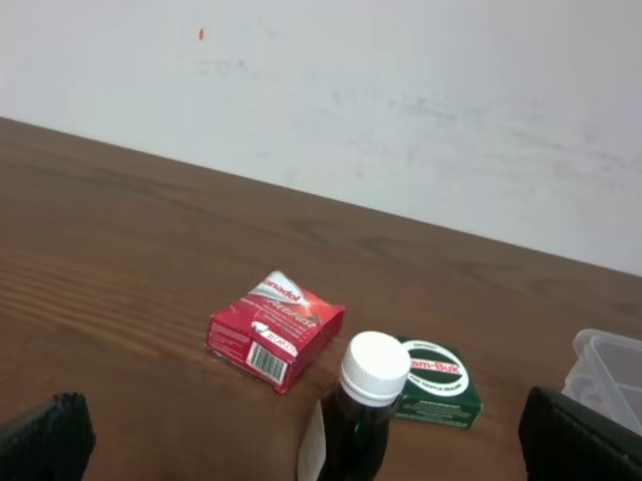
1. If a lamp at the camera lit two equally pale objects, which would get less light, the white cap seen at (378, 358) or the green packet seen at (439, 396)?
The green packet
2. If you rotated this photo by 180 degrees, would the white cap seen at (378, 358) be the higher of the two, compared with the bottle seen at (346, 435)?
No
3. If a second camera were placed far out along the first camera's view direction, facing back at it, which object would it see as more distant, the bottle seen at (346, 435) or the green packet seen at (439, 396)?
The bottle
